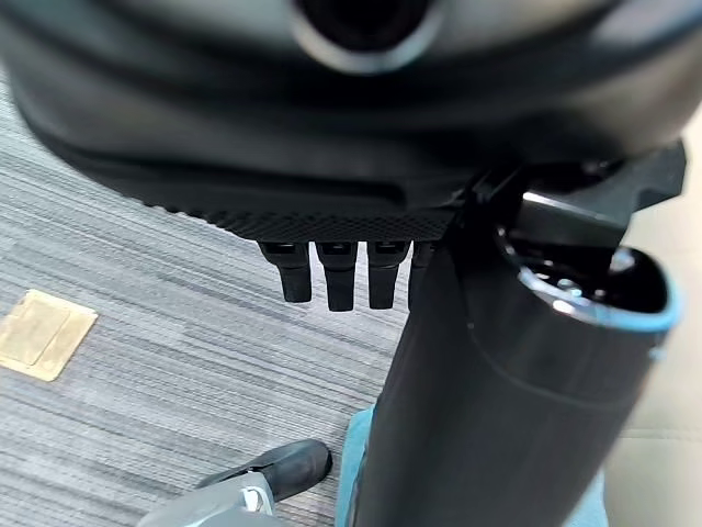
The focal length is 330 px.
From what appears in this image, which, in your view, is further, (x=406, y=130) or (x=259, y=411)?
(x=259, y=411)

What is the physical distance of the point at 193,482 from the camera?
20.35 inches

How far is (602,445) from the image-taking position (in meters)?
0.07

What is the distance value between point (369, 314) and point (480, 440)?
57.8 centimetres

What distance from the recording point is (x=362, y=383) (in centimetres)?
60.5

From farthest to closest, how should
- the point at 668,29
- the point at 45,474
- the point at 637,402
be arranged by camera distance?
1. the point at 45,474
2. the point at 637,402
3. the point at 668,29

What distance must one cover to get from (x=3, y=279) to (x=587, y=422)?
0.80 m

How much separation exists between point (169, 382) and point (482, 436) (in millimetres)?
611

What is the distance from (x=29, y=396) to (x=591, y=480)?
73.4 cm

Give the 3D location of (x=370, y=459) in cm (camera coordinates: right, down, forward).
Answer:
(0.1, 5.3, 9.7)

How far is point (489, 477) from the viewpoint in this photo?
0.225 feet

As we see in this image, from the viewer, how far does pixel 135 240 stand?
0.60 m

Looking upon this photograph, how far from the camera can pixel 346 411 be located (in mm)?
586

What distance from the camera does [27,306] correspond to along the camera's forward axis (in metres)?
0.54

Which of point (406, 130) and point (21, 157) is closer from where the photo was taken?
point (406, 130)

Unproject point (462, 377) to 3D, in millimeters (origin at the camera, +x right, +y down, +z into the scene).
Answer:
(19, 20, 66)

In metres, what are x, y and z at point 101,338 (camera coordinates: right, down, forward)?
(-0.437, 0.103, 0.548)

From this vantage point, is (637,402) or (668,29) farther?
(637,402)

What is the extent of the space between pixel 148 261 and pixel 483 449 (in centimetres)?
67.0

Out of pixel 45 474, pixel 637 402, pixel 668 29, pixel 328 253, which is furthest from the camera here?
pixel 45 474

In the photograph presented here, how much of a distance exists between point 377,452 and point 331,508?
555 mm

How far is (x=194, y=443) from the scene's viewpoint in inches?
20.91

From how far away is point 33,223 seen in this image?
22.63 inches
